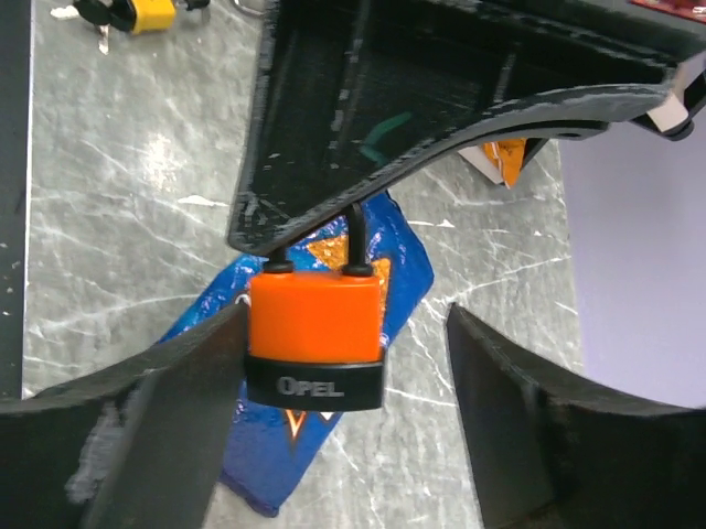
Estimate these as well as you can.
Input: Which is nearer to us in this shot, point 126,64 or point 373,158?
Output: Point 373,158 is nearer the lens.
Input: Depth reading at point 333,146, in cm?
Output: Estimated at 12 cm.
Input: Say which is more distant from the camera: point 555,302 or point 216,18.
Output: Point 555,302 is the more distant one.
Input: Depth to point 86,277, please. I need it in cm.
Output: I'd estimate 31 cm.
